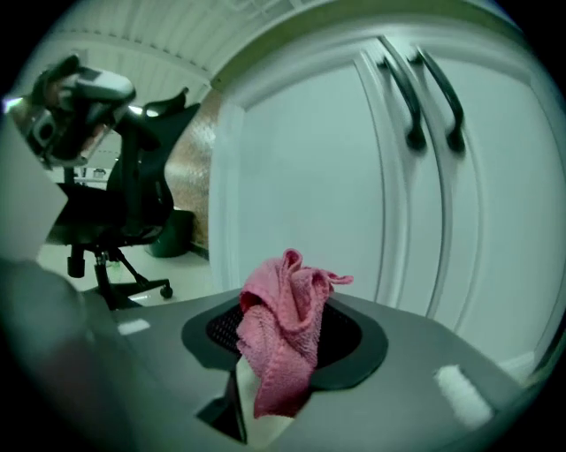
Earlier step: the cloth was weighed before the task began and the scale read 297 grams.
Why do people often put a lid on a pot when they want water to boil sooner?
A lid traps heat and steam, so the water warms up faster.
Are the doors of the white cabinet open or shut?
The cabinet doors are shut.
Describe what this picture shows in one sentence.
A wide-angle view from a gripper shows a crumpled pink cloth in front of a white cabinet with dark handles, with a black office chair off to the left.
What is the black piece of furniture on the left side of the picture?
An office chair on wheels
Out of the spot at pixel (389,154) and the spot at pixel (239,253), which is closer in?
the spot at pixel (389,154)
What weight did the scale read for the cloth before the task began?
The scale read 297 grams.
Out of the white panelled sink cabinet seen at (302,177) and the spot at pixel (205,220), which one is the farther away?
the spot at pixel (205,220)
